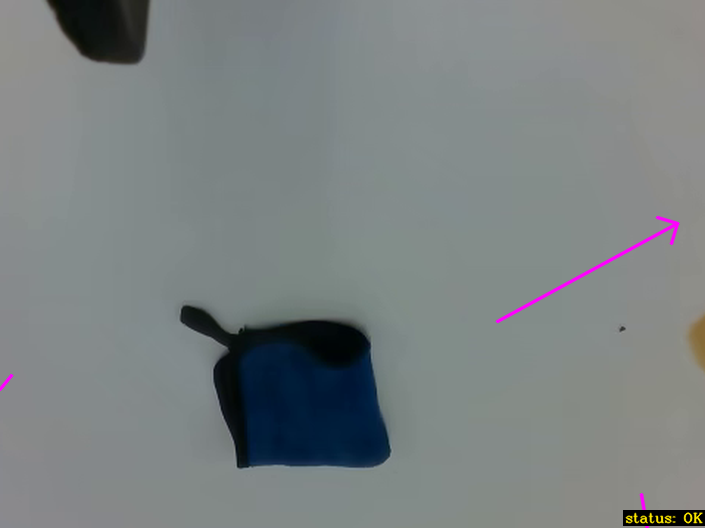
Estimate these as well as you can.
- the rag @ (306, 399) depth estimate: 60.8 cm
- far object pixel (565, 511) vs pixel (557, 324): Pixel (565, 511)
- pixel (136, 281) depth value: 58.0 cm
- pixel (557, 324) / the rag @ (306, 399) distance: 17.5 cm
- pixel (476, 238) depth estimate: 55.5 cm
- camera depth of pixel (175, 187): 54.1 cm
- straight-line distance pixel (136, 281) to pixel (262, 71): 16.8 cm
